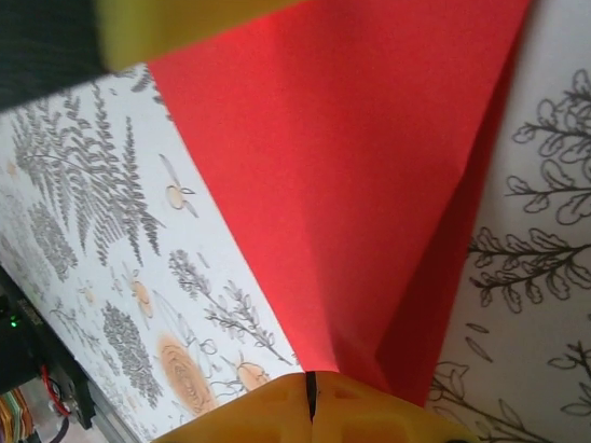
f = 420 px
[request] Calculate the distance from the point at <68, 344> to the sheet @ <357, 169>. A rough figure will do. Write numbers in words.
[reply] Thirty-three centimetres
[request] Calculate the distance from the point at <223, 230> to the point at <84, 318>. A rough figure will do. Write numbers in words.
[reply] Nineteen centimetres
[request] Calculate the distance from the point at <247, 296> to the tabletop @ <583, 191>. A rough figure will do. Write numbers in words.
[reply] Nine centimetres
[request] Calculate the distance from the point at <45, 134> to the point at <341, 12>. A rough figure will do. Write numbers in words.
[reply] Eighteen centimetres
[request] Could you check which is nearer to the camera, the tabletop @ <583, 191> or the point at <68, 344>?
[reply] The tabletop @ <583, 191>
[request] whether the point at <45, 134> is farther from the viewer than the point at <341, 12>
[reply] Yes
